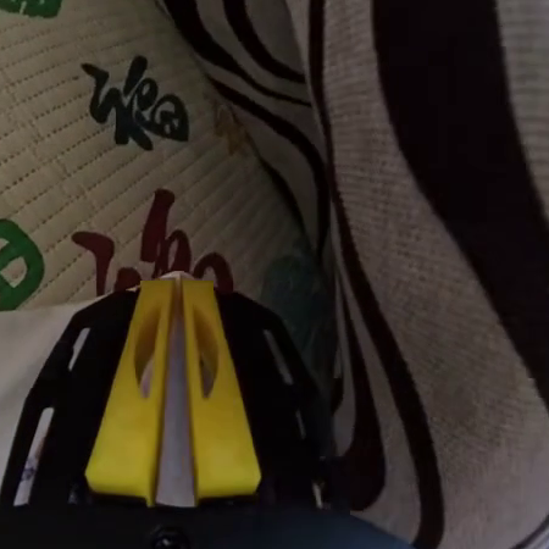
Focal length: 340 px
Looking at this photo, what's the depth of point [267, 218]? [centimeters] A rough figure will do.
Answer: About 31 centimeters
Range to point [44, 332]? [centimeters] A rough figure will do.
Answer: About 14 centimeters
Please tell me the depth of point [50, 78] as seen from the camera. [centimeters] A rough figure will do.
Answer: About 16 centimeters
Tell me the distance from the camera to point [480, 355]. [centimeters] A rough figure will do.
Answer: About 9 centimeters
Which is farther from the spot the photo was taken from, point [269, 125] or point [54, 315]?
Answer: Point [269, 125]
What's the distance between point [50, 78] and point [44, 332]? [centimeters] A rough figure will do.
Answer: About 16 centimeters
